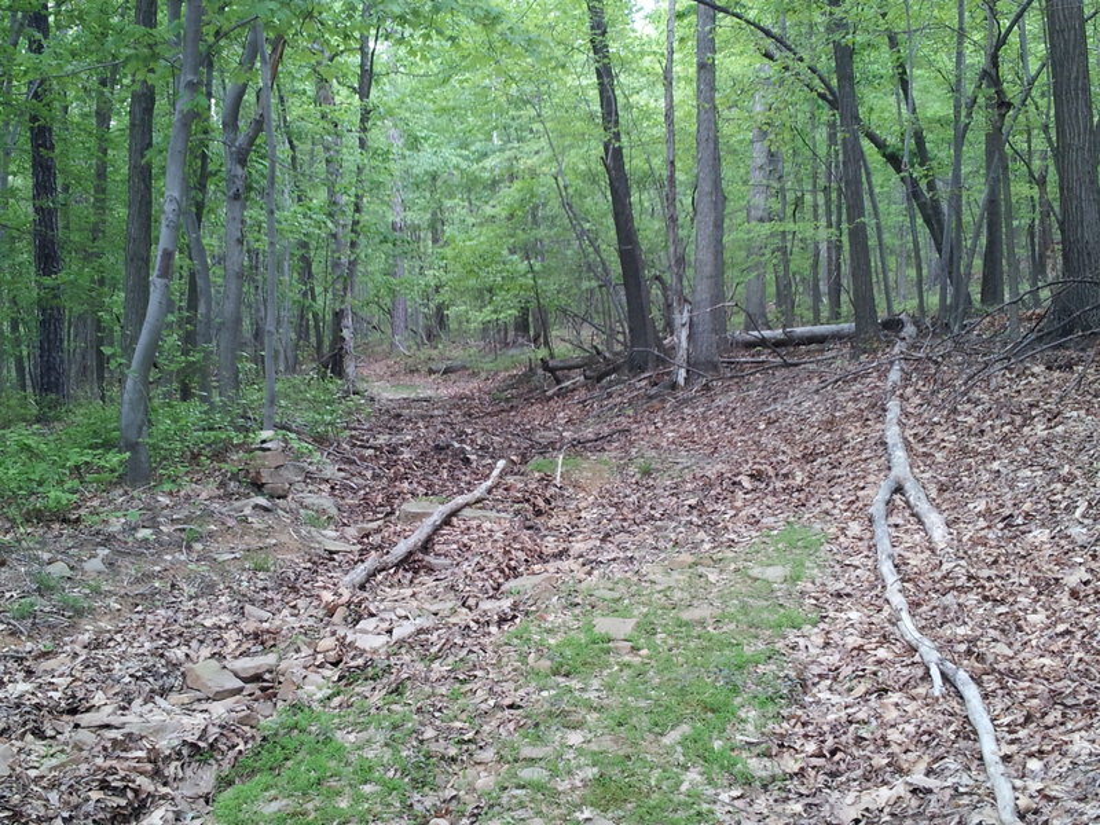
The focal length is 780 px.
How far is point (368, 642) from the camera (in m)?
5.277
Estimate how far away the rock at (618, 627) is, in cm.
538.7
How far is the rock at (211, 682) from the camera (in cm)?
468.4
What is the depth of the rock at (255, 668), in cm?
486.7
